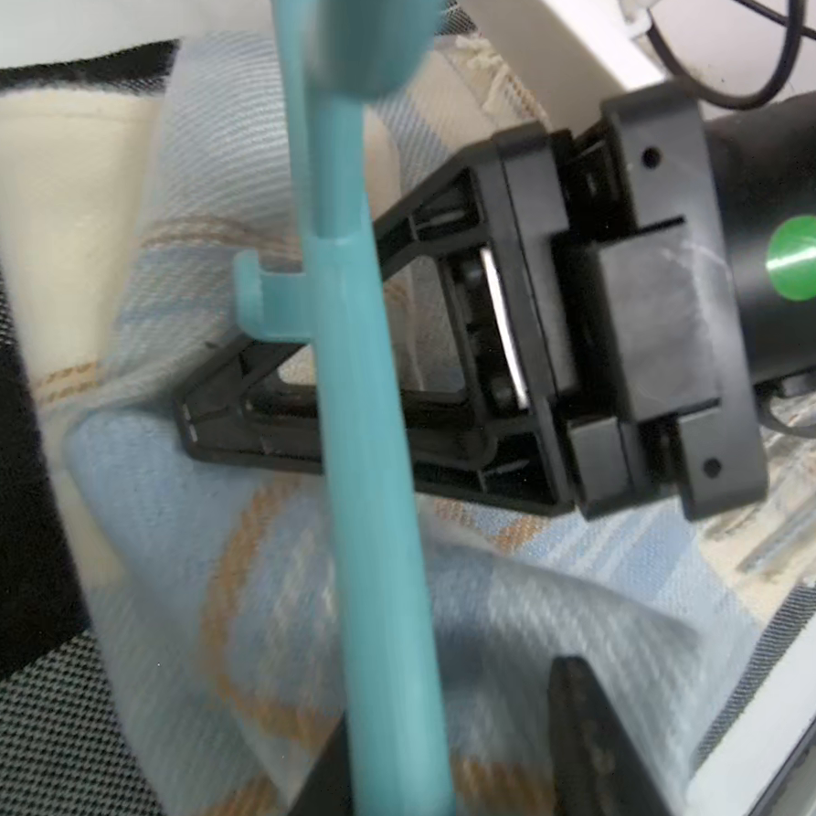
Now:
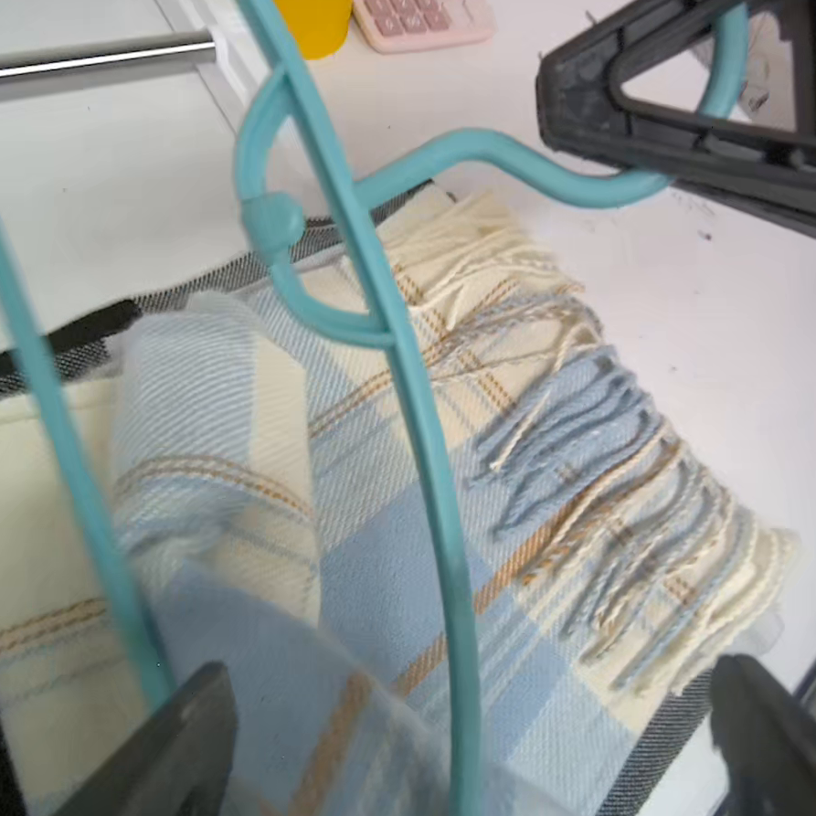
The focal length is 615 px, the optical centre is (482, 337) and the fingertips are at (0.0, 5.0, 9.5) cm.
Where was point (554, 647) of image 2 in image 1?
[679, 516]
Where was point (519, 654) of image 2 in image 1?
[643, 517]
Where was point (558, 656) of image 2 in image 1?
[683, 527]
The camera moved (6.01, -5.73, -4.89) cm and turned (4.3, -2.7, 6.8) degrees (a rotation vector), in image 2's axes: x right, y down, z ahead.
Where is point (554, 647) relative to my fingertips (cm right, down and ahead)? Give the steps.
Same point in image 1: (679, 516)
Lens distortion: small
Corrected for the turn = (679, 516) rotated by (-4.3, 2.7, -6.8) degrees = (740, 543)
Disparity in x = 740 - 554 = 186 px
Pixels from centre = 740 - 482 = 258 px
Depth = (focal length * move right - pixels from centre * move ahead) / disparity = (615 * 6.01 - 258 * (-4.89)) / 186 = (3696.15 - (-1261.62)) / 186 = 4957.77 / 186 = 26.7 cm
Right of the camera: about 3.1 cm
Down from the camera: about 12.6 cm
Offset = (right, down, depth) - fingertips = (3.1, 12.6, 26.7) - (0.0, 5.0, 9.5) = (3.1, 7.6, 17.2) cm
Between the fingers? no
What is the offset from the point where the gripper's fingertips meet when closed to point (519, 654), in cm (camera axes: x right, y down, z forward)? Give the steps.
Same point in image 1: (643, 517)
Lens distortion: small
Corrected for the turn = (643, 517) rotated by (-4.3, 2.7, -6.8) degrees = (703, 548)
Disparity in x = 703 - 519 = 184 px
Pixels from centre = 703 - 482 = 221 px
Depth = (focal length * move right - pixels from centre * move ahead) / disparity = (615 * 6.01 - 221 * (-4.89)) / 184 = (3696.15 - (-1080.69)) / 184 = 4776.84 / 184 = 26.0 cm
Right of the camera: about 1.6 cm
Down from the camera: about 12.6 cm
Offset = (right, down, depth) - fingertips = (1.6, 12.6, 26.0) - (0.0, 5.0, 9.5) = (1.6, 7.6, 16.5) cm
Between the fingers? no
